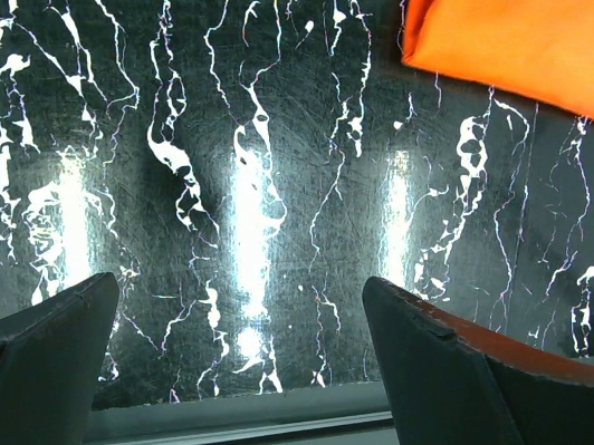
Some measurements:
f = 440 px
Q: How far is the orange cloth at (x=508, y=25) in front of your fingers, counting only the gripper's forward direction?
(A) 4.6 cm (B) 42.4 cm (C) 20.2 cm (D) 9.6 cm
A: C
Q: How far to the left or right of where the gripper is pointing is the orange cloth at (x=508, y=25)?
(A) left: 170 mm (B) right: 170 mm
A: B
